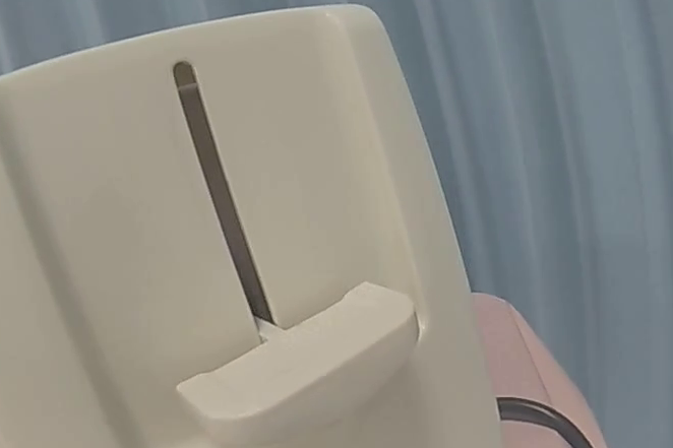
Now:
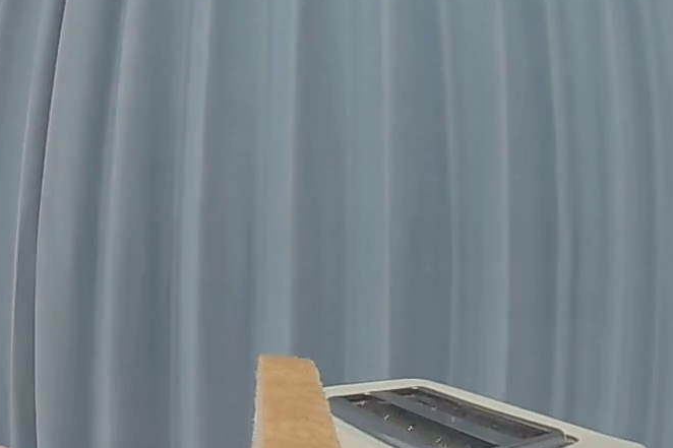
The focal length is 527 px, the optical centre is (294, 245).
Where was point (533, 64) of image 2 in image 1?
out of view
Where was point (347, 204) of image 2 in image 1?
[159, 9]
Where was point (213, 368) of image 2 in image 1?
hidden
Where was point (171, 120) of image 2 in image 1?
out of view
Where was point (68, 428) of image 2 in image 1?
out of view
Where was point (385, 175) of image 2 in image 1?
out of view
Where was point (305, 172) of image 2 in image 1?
out of view
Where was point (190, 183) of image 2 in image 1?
out of view
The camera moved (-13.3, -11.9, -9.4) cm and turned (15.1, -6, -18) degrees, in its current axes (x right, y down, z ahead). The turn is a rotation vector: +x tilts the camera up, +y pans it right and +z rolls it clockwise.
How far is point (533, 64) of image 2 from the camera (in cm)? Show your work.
Match in image 1: out of view, so can't triangulate
Depth by eye ≈ 86.8 cm
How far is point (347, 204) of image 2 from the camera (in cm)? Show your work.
Match in image 1: (159, 9)
Lens distortion: too large to triangulate
Depth by eye ≈ 97.0 cm
